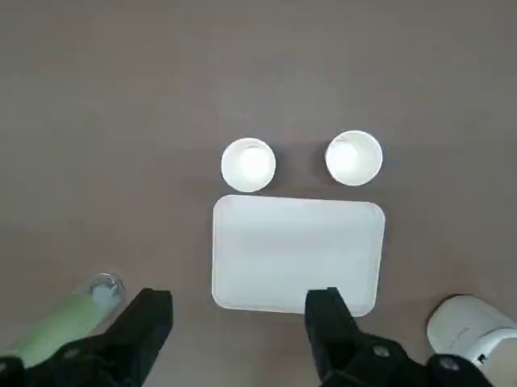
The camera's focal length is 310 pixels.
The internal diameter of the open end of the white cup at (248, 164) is 7.3cm.
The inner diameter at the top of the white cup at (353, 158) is 6.9cm.
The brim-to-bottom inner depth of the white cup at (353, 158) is 10.2cm.
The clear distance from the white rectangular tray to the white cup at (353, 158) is 3.9cm.
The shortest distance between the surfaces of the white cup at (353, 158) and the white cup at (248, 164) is 8.7cm.
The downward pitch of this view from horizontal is 81°.
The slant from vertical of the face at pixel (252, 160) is 84°.
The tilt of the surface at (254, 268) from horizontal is 0°.
